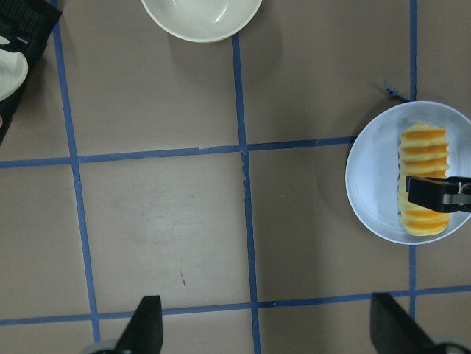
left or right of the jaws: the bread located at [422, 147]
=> The bread located at [422, 147]? right.
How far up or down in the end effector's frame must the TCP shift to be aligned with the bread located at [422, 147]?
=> Shift 65 mm up.
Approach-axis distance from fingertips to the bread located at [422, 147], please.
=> Roughly 296 mm ahead of the tips.
